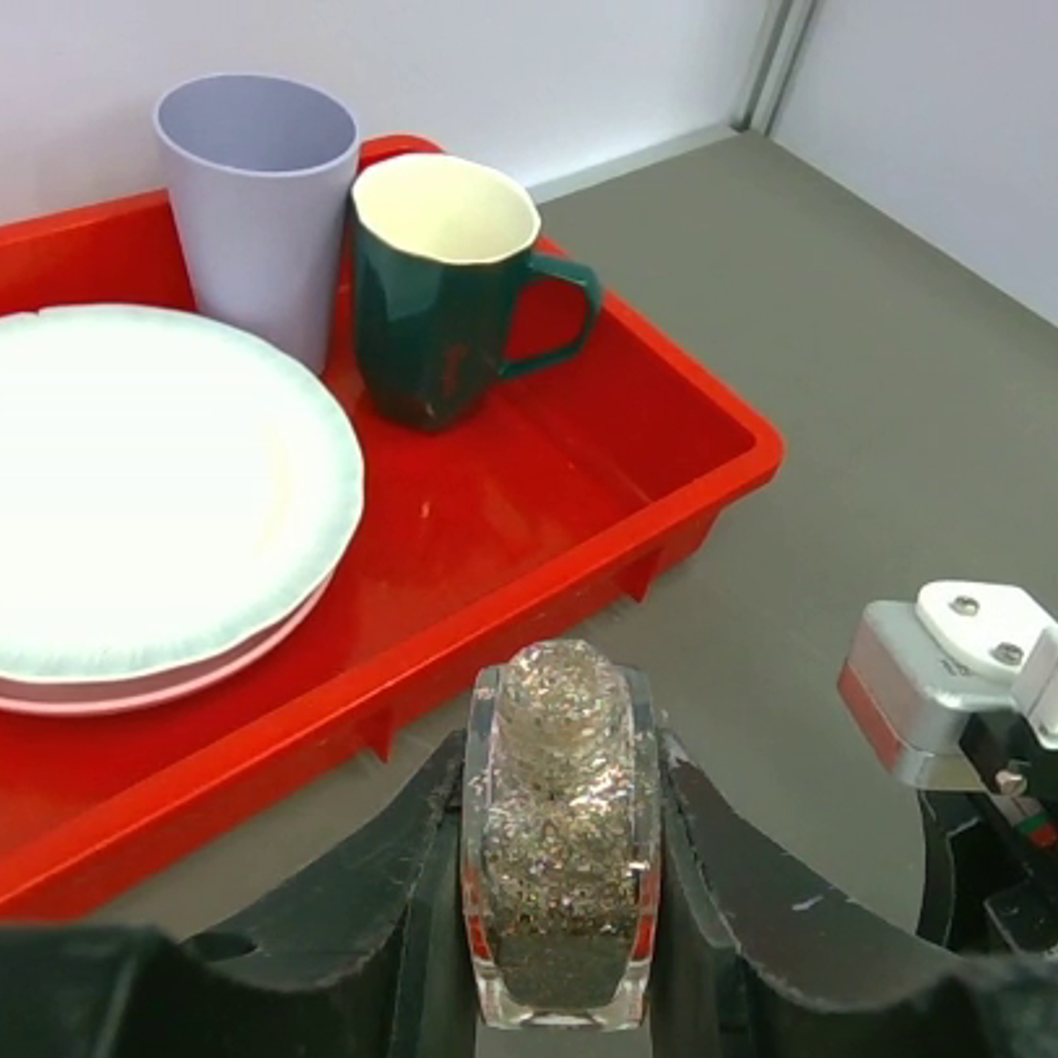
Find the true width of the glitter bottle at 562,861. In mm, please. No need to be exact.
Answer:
21
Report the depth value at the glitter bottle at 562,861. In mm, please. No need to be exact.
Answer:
103
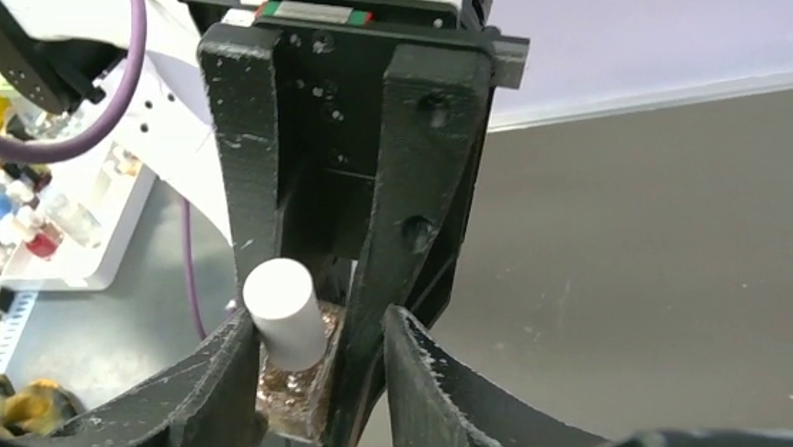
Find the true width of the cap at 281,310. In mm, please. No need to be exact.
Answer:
16
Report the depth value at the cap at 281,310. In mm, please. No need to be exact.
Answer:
125
